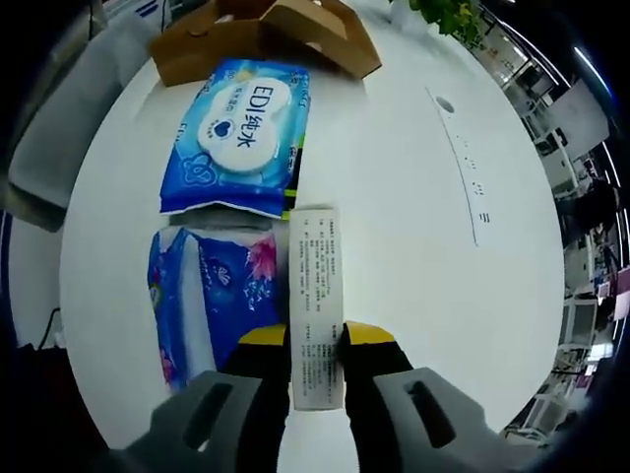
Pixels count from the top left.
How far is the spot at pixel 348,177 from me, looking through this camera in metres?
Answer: The spot at pixel 348,177 sits about 0.192 m away.
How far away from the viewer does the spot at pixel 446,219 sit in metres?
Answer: Looks like 0.202 m.
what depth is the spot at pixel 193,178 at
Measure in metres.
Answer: Roughly 0.134 m from the viewpoint.
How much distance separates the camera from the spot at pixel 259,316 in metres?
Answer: About 0.108 m from the camera.
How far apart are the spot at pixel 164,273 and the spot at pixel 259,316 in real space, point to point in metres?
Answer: About 0.065 m apart.
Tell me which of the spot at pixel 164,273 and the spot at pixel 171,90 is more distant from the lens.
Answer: The spot at pixel 171,90 lies farther out.
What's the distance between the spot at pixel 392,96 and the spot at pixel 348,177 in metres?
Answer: Approximately 0.175 m.
